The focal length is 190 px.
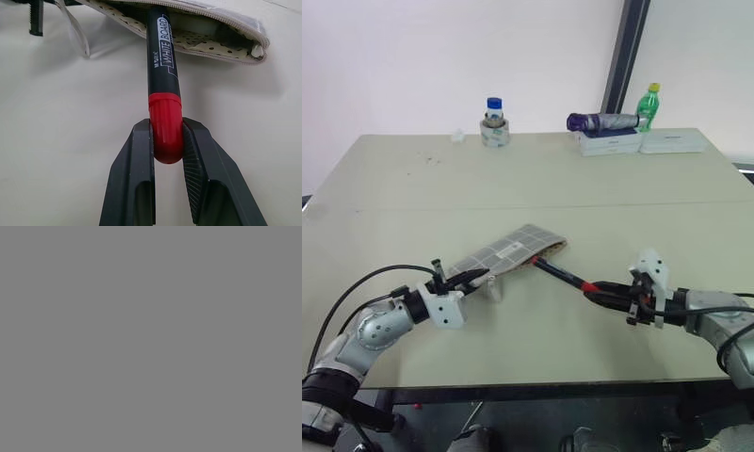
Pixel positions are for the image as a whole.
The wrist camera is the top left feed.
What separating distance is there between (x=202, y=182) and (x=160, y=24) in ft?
0.349

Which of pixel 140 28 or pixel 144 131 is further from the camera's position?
pixel 140 28

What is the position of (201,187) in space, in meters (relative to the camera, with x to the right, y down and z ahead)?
(0.017, 0.025, 0.061)

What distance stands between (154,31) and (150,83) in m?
0.042

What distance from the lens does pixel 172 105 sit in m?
0.092

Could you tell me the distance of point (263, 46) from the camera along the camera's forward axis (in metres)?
0.139

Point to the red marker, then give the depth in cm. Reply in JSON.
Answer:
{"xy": [162, 94], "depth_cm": 9.5}

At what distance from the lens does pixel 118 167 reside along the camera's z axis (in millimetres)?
65

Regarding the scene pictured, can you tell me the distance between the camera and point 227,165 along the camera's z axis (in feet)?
0.207

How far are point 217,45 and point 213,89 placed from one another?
0.123 ft

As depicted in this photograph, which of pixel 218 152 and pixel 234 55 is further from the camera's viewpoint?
pixel 234 55

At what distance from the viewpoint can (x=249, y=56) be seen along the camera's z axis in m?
0.151

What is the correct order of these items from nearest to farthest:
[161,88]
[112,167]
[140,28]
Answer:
1. [112,167]
2. [161,88]
3. [140,28]

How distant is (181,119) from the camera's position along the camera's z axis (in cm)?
9.2

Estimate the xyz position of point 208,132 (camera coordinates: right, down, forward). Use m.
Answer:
(0.025, 0.008, 0.077)

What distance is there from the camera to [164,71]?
4.12 inches

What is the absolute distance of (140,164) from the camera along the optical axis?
2.48 inches

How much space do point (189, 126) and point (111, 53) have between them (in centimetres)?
15.4
